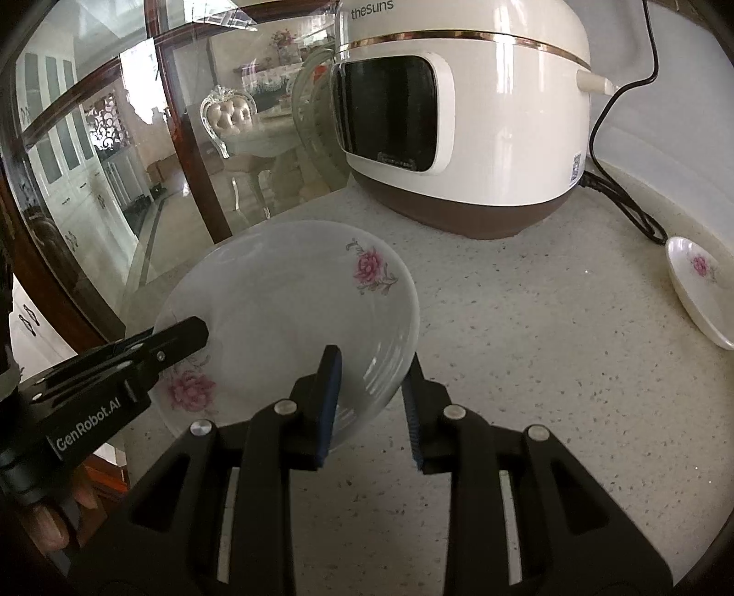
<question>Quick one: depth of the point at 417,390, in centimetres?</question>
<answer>About 9.1 cm</answer>
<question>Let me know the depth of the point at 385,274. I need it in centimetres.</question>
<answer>About 13.0 cm</answer>
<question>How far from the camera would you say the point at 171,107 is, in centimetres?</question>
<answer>About 24.1 cm</answer>
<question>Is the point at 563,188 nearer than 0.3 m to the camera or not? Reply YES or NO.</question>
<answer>YES</answer>
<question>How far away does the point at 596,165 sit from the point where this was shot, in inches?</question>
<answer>About 9.9 in</answer>
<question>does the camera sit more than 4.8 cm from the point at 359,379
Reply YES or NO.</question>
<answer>YES</answer>
